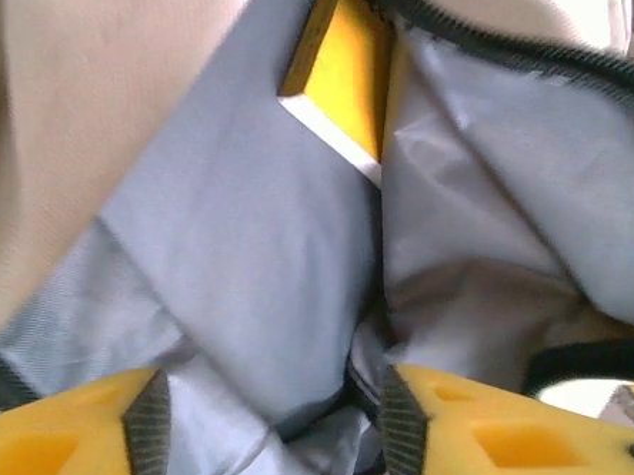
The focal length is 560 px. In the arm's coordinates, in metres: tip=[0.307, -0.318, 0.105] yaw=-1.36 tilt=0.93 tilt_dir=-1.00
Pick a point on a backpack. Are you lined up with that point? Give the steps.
Backpack: at (234, 258)
Where the gripper would land if lowered vertically: (41, 294)
Offset right in the picture ~ 0.070 m
Offset up in the picture ~ -0.007 m (as if seen from straight overhead; perspective puts the point's pixel above the landing spot)
Picture right, in the arm's axes = (cos(yaw), sin(yaw)) = (cos(-1.36), sin(-1.36)) = (0.209, -0.978)
Picture up, in the arm's axes = (-sin(yaw), cos(yaw)) = (0.978, 0.209)
Move = offset right * picture right + offset up * picture up = 0.070 * (0.209, -0.978) + (-0.007) * (0.978, 0.209) = (0.008, -0.070) m
Goal = tip + move = (0.307, -0.318) + (0.008, -0.070) = (0.315, -0.388) m
Length of the move = sqrt(0.008**2 + (-0.070)**2) = 0.070 m
Lined up (within 0.02 m)? 0.070 >= 0.02, so no
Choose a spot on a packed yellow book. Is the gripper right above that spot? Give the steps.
Packed yellow book: at (336, 59)
Where the gripper would land if lowered vertically: (41, 294)
Offset right in the picture ~ 0.110 m
Offset up in the picture ~ 0.062 m
Picture right, in the arm's axes = (cos(yaw), sin(yaw)) = (cos(-1.36), sin(-1.36)) = (0.209, -0.978)
Picture up, in the arm's axes = (-sin(yaw), cos(yaw)) = (0.978, 0.209)
Move = offset right * picture right + offset up * picture up = 0.110 * (0.209, -0.978) + 0.062 * (0.978, 0.209) = (0.084, -0.095) m
Goal = tip + move = (0.307, -0.318) + (0.084, -0.095) = (0.391, -0.413) m
Length of the move = sqrt(0.084**2 + (-0.095)**2) = 0.127 m
Lined up (within 0.02 m)? 0.127 >= 0.02, so no
